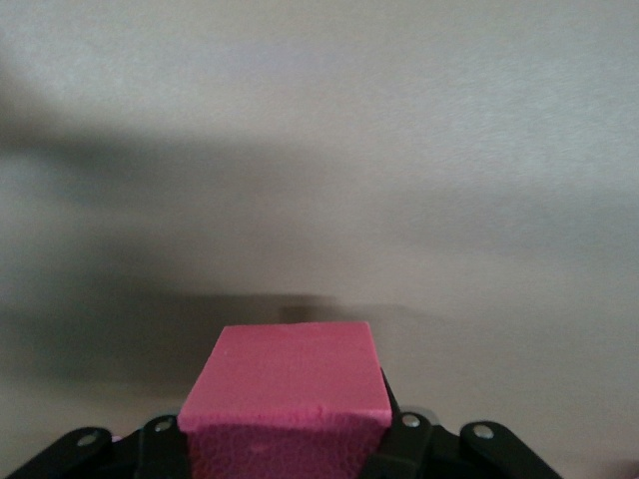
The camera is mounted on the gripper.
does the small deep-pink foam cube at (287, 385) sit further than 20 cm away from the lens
No

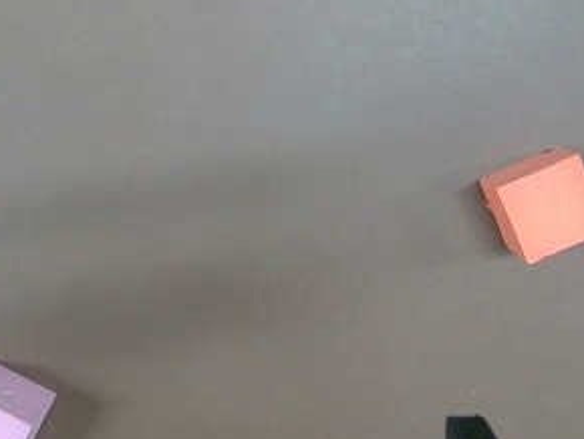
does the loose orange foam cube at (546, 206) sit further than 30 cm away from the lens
Yes

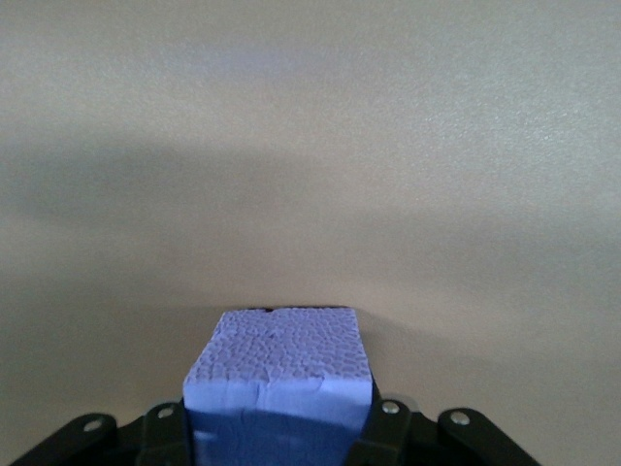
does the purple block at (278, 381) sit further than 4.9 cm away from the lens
Yes

